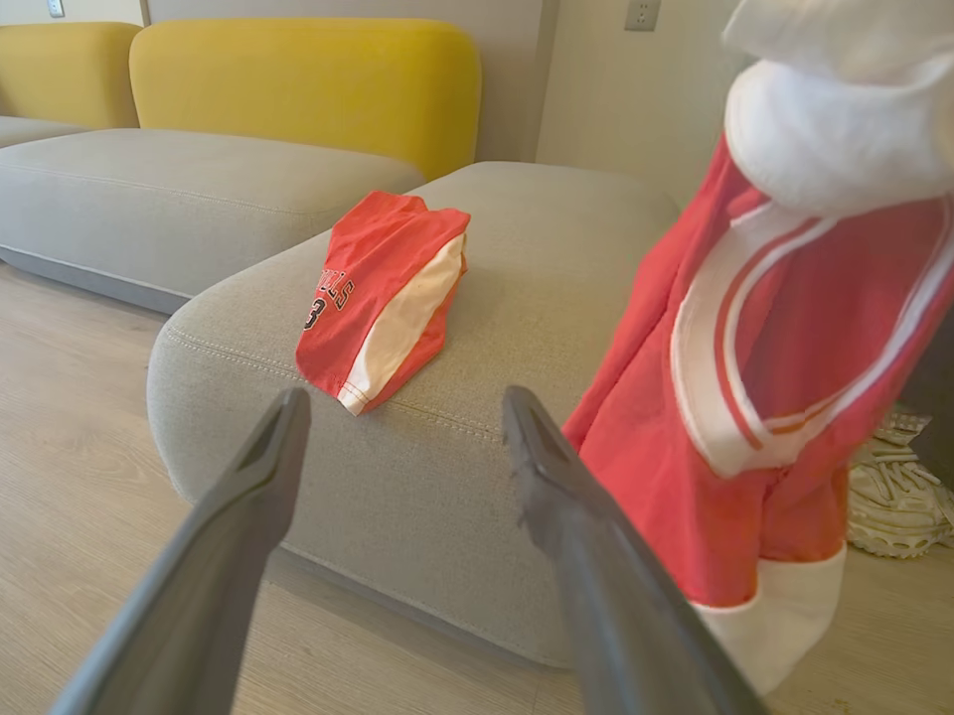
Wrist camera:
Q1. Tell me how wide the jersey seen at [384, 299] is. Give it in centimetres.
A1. Around 11.9 centimetres across.

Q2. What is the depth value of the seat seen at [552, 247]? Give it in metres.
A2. The camera is 0.633 metres from the seat seen at [552, 247].

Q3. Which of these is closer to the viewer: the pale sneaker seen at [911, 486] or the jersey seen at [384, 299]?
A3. The jersey is the nearer one.

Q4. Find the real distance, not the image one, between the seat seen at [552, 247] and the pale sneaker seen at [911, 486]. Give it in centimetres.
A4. They're about 64.4 centimetres apart.

